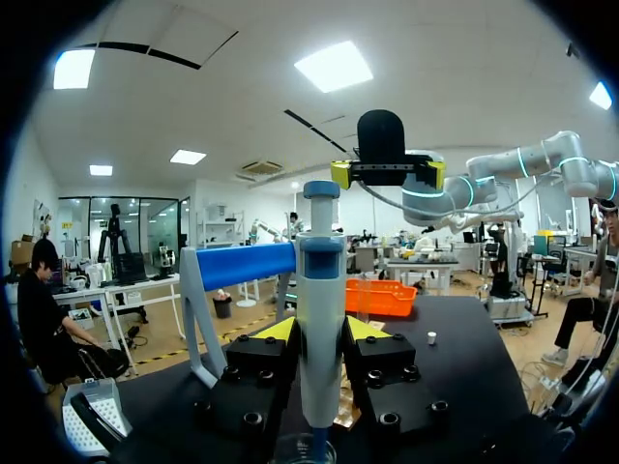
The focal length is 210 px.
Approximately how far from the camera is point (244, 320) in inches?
93.69

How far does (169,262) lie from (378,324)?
5.769 ft

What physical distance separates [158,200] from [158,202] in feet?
0.189

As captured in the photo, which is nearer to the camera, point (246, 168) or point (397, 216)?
point (246, 168)

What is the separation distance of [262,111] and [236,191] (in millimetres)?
3434

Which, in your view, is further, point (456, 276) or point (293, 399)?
point (456, 276)

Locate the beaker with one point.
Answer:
(315, 450)

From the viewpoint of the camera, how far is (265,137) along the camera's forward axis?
2858 millimetres

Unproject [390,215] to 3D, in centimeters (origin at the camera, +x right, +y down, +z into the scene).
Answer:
(189.7, -72.0, 522.6)

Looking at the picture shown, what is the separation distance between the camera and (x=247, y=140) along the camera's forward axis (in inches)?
113.37

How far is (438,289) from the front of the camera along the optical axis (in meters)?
2.703

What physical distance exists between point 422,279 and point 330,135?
2.871 m

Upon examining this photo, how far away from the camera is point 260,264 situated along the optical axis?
1.305 feet

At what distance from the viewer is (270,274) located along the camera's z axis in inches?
16.23

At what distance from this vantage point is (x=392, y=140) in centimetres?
24.4

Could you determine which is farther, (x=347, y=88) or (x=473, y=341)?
(x=347, y=88)

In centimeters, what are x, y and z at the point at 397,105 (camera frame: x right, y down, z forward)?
(99.3, -173.9, 205.9)

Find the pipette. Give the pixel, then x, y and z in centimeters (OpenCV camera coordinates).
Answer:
(319, 309), at (0.0, 3.2, 9.5)

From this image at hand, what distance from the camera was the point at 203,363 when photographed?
357 millimetres
